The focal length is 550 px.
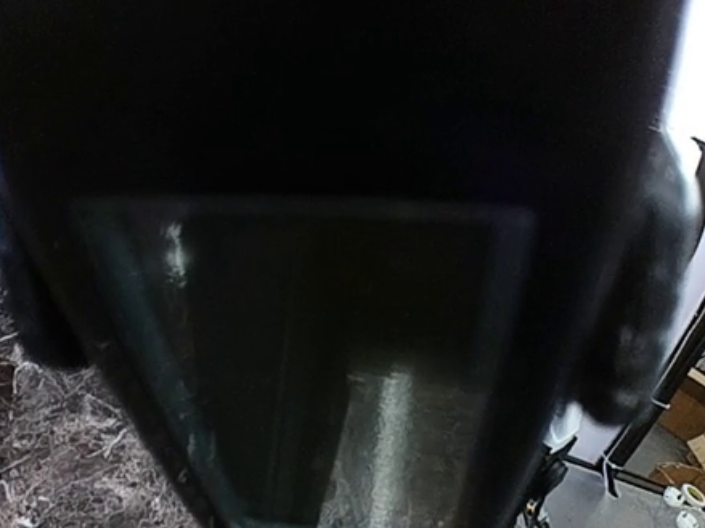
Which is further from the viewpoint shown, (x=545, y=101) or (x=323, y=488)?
(x=323, y=488)

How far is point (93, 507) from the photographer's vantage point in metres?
0.40

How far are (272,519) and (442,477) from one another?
0.02 m

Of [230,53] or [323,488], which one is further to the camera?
[323,488]

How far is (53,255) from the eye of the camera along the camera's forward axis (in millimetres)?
41

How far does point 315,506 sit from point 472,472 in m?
0.02

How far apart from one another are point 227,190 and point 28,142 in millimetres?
16

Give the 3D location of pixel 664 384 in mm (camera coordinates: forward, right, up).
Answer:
(732, 473, -179)

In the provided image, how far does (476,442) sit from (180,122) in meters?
0.04

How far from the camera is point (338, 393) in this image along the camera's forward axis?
0.05 meters

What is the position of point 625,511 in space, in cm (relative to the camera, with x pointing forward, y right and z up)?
(70.8, 41.6, -37.2)

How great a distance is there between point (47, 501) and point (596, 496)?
0.72 metres

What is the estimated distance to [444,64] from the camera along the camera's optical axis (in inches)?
1.26

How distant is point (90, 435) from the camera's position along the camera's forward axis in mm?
469

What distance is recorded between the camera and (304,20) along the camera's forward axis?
0.03 meters

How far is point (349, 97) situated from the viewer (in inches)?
1.32

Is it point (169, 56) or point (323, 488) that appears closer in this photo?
point (169, 56)

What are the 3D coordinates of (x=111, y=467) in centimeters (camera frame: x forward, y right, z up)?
(44.5, -21.9, -18.4)

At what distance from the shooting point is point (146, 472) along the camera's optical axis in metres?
0.46

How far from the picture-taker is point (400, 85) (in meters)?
0.03
